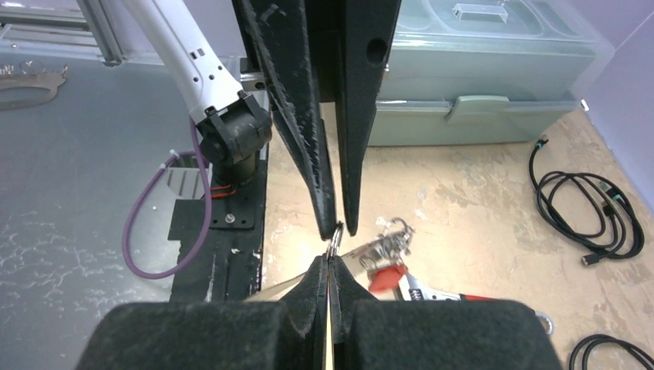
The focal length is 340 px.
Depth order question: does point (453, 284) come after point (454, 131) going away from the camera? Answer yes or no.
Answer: no
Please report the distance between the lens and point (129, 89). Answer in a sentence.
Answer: The depth is 60.5 cm.
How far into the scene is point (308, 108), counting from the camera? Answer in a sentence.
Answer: The camera is 12.9 cm from point (308, 108).
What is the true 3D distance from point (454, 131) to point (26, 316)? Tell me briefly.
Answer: Best guess: 65.9 cm.
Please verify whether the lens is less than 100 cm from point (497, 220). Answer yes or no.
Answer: yes
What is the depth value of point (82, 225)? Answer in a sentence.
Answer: Point (82, 225) sits about 45.5 cm away.
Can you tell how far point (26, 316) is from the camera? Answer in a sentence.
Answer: That's 38.8 cm.
